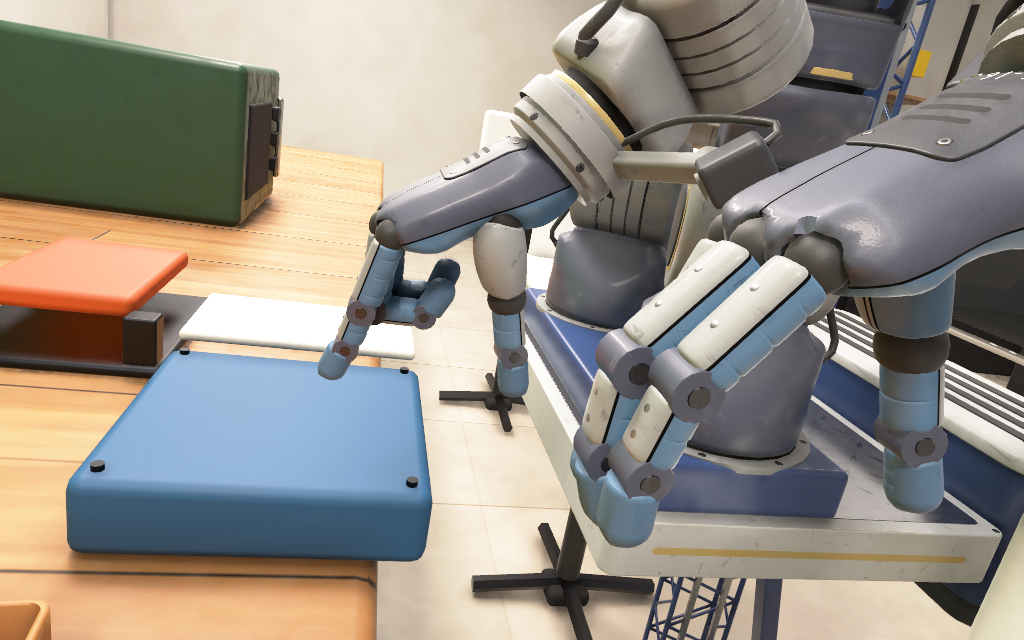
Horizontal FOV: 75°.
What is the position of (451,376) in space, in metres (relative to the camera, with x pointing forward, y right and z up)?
(2.704, -0.244, -0.228)

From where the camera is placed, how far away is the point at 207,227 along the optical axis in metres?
1.252

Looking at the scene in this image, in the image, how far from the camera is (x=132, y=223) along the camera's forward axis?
1187mm

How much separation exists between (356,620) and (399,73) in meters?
4.975

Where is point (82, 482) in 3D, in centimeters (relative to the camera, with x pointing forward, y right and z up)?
(39.6, -25.4, -9.6)

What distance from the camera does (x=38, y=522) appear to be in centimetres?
43.3

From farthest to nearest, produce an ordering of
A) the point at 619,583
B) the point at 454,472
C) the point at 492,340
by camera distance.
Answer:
the point at 492,340 → the point at 454,472 → the point at 619,583

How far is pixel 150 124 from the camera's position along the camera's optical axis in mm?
1187

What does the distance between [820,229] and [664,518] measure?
1.187 ft

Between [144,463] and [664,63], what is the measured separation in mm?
381

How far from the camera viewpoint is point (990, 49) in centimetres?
17.0

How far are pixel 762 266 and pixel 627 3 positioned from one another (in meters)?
0.188

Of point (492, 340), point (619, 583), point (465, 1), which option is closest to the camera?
point (619, 583)

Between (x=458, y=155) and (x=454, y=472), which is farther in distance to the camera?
(x=458, y=155)

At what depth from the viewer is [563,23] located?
196.59 inches

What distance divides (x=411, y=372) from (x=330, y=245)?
725 mm

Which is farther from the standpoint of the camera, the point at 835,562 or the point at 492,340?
the point at 492,340

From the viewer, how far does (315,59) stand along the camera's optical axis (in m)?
4.777

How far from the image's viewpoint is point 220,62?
118.0cm

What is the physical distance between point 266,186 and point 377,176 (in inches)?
34.00

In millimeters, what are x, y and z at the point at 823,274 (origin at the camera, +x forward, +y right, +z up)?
(139, 64, 9)

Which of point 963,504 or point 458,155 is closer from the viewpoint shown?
point 963,504

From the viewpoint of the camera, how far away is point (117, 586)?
0.394 m
